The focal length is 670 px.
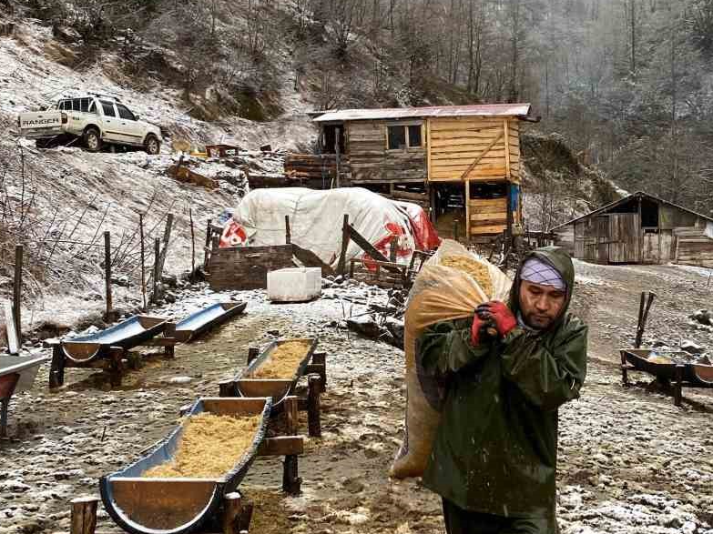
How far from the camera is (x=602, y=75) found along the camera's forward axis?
71296mm

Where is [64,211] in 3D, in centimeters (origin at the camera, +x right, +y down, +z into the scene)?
(-701, -140, 1839)

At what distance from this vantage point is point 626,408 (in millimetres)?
8975

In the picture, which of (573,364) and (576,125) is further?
(576,125)

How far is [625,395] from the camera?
988cm

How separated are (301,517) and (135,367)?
227 inches

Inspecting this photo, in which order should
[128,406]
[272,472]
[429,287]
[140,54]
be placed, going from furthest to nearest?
[140,54]
[128,406]
[272,472]
[429,287]

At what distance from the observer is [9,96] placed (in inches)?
945

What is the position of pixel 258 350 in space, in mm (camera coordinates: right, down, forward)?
(-1187, 1078, 9140)

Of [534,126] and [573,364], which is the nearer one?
[573,364]

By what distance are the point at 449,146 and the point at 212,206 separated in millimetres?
9834

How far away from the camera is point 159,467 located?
4772mm

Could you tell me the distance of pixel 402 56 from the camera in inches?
1822

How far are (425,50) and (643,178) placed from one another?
1883cm

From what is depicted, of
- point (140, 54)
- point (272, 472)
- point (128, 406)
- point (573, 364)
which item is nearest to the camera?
point (573, 364)

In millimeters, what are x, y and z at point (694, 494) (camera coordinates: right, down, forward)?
(3183, 2151, 5904)

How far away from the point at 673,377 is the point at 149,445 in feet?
23.5

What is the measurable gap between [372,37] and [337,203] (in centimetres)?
3040

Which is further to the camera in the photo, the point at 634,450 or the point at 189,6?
the point at 189,6

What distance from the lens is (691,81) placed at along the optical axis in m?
63.1

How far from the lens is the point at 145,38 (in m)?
33.9

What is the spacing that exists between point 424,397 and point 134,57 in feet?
105

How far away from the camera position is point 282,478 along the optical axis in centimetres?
628
